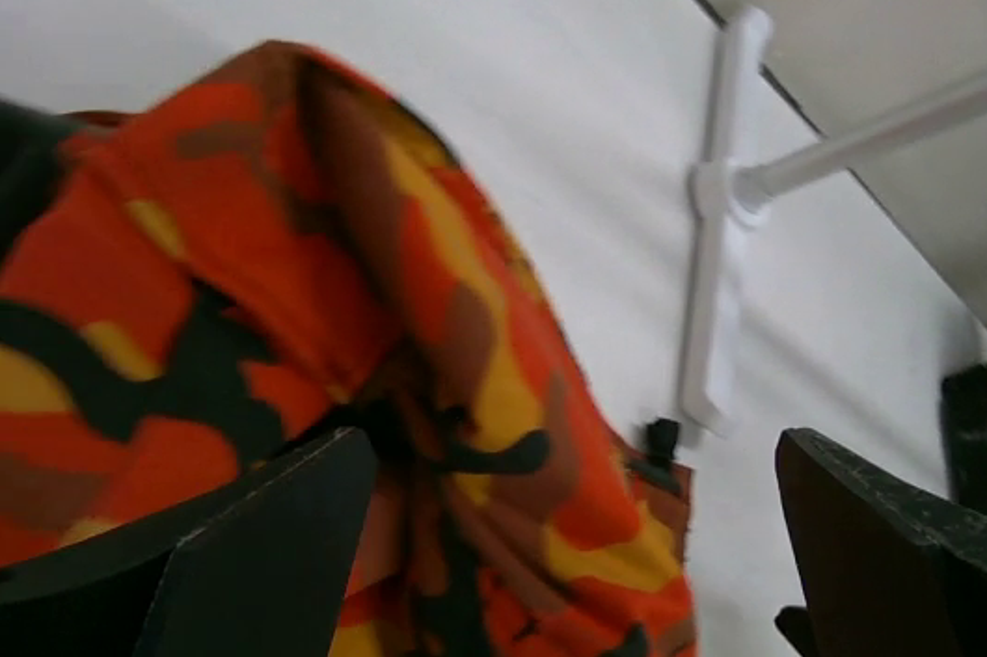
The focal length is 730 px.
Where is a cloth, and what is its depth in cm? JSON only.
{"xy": [261, 259], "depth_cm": 22.8}
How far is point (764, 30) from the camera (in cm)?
60.0
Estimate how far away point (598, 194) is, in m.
0.458
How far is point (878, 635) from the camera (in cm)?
9.6
